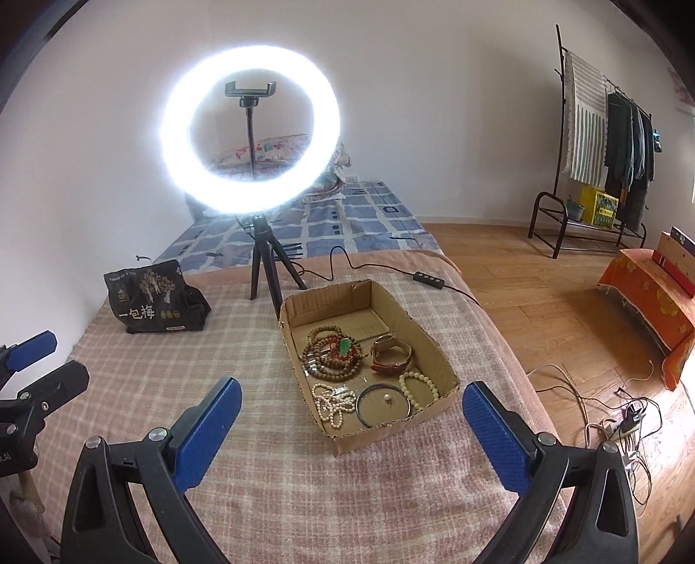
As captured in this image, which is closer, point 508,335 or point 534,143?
point 508,335

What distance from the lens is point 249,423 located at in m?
0.309

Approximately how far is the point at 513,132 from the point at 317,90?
6.064ft

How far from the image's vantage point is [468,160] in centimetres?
150.6

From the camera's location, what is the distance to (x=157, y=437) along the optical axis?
0.061m

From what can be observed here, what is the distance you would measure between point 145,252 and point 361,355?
0.894 metres

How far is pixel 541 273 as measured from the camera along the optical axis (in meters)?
1.207

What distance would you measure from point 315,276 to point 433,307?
0.882 feet

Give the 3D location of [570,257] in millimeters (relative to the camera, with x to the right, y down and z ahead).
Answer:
(1553, -313, 1384)

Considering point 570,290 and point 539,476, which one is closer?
point 539,476

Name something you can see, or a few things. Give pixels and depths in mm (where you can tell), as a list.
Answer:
- ring light (250,139)
- checked blanket (143,382): 351 mm
- green pendant (344,345): 403 mm
- leather-strap watch (391,354): 399 mm
- cardboard tray (450,382): 296 mm

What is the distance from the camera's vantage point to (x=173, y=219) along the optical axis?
949mm

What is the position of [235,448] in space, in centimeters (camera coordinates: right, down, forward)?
(-14.4, 18.5, 27.8)

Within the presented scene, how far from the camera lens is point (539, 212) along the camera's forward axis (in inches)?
64.88

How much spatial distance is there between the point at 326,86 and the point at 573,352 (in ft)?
3.688

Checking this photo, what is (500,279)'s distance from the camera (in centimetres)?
117.1

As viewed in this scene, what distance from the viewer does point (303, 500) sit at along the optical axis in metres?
0.229

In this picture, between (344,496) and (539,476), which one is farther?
(344,496)
